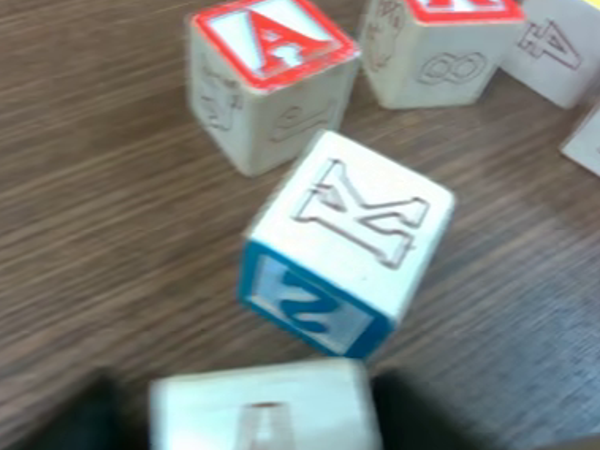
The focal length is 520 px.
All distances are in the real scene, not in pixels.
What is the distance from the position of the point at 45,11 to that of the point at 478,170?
5.71 inches

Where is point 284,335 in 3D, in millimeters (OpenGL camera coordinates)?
(-4, -24, -115)

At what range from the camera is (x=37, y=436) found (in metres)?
0.065

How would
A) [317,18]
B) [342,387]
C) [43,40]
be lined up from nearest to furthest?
[342,387] < [317,18] < [43,40]

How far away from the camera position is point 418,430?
0.244ft

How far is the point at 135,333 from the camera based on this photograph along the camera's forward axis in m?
0.111

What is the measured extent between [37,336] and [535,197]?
0.433 ft

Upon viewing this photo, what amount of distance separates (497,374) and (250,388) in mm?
66

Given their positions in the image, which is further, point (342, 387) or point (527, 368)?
point (527, 368)

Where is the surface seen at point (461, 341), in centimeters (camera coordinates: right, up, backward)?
(3.6, -2.6, -12.1)

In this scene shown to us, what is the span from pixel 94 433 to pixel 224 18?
9.4 cm

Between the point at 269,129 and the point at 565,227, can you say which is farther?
the point at 565,227

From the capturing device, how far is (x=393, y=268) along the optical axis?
3.73 inches

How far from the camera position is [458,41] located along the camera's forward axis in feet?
0.447

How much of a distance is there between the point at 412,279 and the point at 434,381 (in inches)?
1.33

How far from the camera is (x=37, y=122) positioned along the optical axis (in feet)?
0.447

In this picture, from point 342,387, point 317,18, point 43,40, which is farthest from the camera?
point 43,40

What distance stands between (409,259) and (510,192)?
65 millimetres

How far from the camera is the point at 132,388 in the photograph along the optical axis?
4.12 inches

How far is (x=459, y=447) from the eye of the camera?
0.067 m

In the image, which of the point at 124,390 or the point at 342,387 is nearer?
the point at 342,387

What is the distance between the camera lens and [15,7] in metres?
0.159

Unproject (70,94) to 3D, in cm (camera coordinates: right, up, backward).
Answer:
(-6.7, 3.8, -14.3)
